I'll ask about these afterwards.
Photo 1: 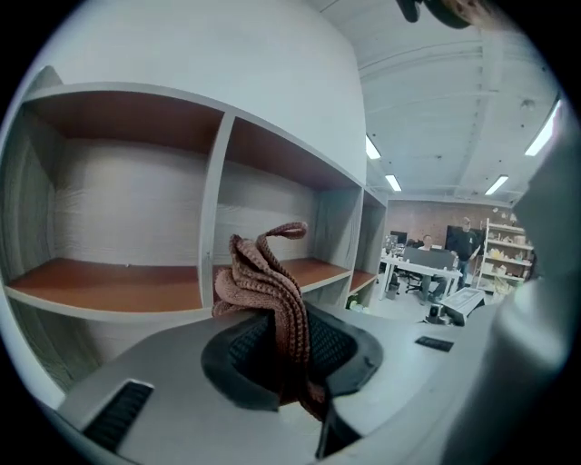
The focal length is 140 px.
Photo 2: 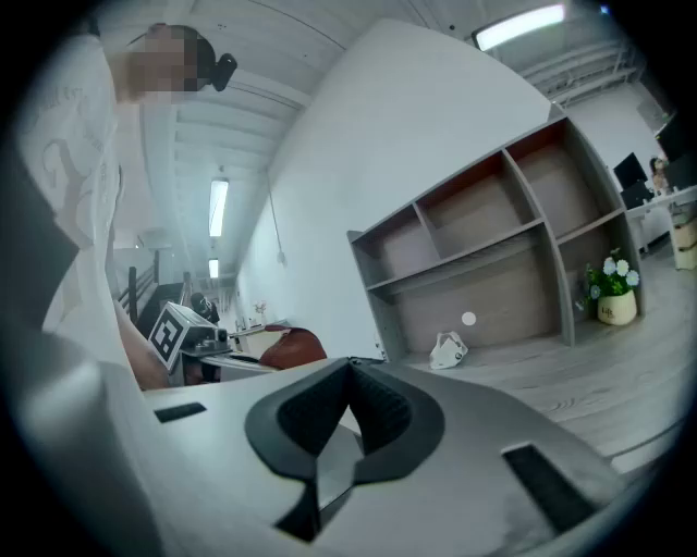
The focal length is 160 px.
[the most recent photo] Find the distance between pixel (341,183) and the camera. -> 89.9 cm
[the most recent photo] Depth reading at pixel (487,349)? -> 44.8 cm
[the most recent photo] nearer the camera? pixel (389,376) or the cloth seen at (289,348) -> pixel (389,376)
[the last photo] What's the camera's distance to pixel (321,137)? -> 98.2 cm
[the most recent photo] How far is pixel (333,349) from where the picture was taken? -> 114.0 cm
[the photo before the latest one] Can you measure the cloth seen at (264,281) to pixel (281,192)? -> 26.9 cm
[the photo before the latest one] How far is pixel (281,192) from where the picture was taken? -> 32.3 cm
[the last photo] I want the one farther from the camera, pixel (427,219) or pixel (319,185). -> pixel (319,185)
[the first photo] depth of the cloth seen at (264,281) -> 8.9 cm
